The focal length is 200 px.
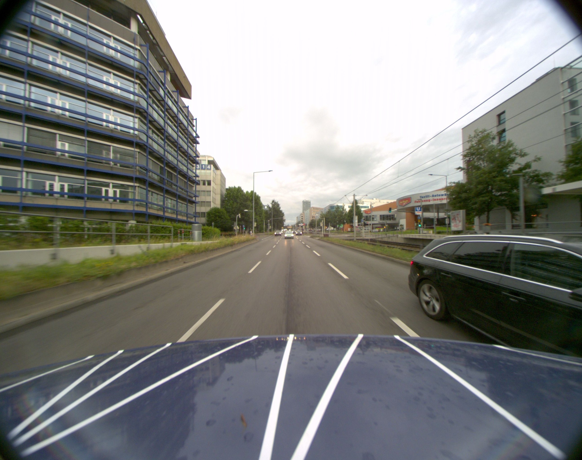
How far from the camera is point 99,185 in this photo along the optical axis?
21.8 metres

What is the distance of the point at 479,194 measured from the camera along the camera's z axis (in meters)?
27.4

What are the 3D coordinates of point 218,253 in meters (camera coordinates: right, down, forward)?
(-5.38, 1.54, 14.86)

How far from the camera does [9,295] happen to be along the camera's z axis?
4027 mm

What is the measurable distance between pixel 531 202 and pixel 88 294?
41.0 m

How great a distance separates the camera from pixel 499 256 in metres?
3.04

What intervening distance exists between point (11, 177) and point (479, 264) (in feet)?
98.2

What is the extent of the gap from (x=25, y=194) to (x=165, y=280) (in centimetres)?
2091

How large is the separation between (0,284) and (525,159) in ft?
159

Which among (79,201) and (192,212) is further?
(192,212)

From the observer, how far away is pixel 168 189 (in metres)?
27.3

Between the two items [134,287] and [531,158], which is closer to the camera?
[134,287]

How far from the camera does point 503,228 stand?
113 ft

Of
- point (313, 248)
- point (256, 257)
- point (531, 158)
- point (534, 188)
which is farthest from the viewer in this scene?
point (531, 158)

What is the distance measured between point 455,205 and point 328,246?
2390cm

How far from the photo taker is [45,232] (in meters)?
10.4

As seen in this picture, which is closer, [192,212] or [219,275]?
[219,275]

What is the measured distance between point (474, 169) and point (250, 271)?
1548 inches

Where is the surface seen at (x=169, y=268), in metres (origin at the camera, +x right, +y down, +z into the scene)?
(-5.38, 1.57, 8.94)

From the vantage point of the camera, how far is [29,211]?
17445 millimetres

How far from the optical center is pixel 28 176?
57.7 ft

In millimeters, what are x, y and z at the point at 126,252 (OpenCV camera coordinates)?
(-7311, 885, 9007)

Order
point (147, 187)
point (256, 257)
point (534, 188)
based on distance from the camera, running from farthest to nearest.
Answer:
point (534, 188) > point (147, 187) > point (256, 257)
